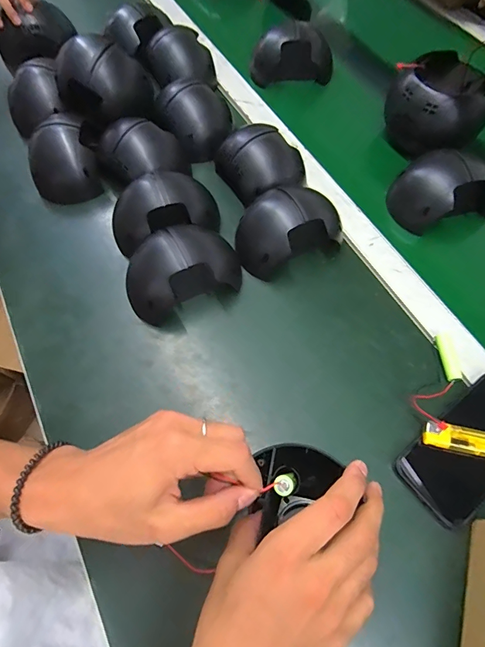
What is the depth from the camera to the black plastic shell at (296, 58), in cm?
60.9
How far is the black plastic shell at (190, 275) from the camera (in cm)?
42.8
